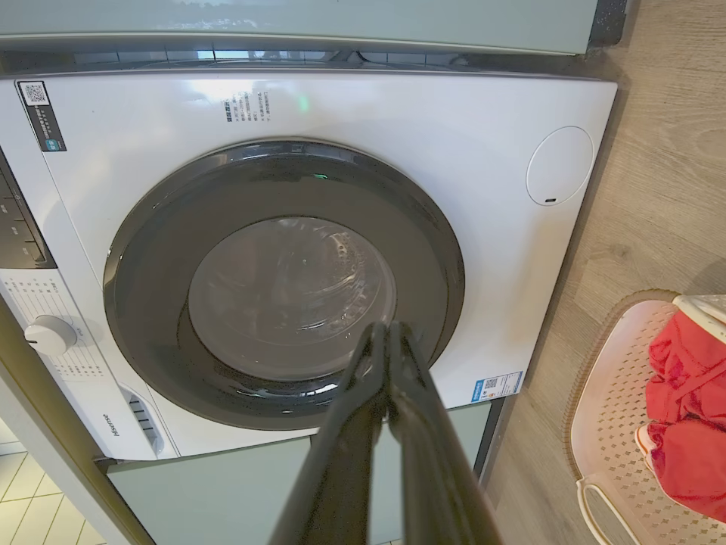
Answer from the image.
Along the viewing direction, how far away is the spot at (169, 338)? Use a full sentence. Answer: Relative to the camera, the spot at (169, 338) sits at a depth of 54.5 cm.
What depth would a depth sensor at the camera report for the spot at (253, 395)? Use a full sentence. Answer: The spot at (253, 395) sits 62.9 cm from the camera.
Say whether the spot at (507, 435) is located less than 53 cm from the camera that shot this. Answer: no
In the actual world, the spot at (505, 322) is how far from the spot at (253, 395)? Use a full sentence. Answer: The real-world distance between the spot at (505, 322) and the spot at (253, 395) is approximately 46.4 cm.
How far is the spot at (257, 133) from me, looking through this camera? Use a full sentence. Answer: The distance from the camera to the spot at (257, 133) is 44.1 cm.
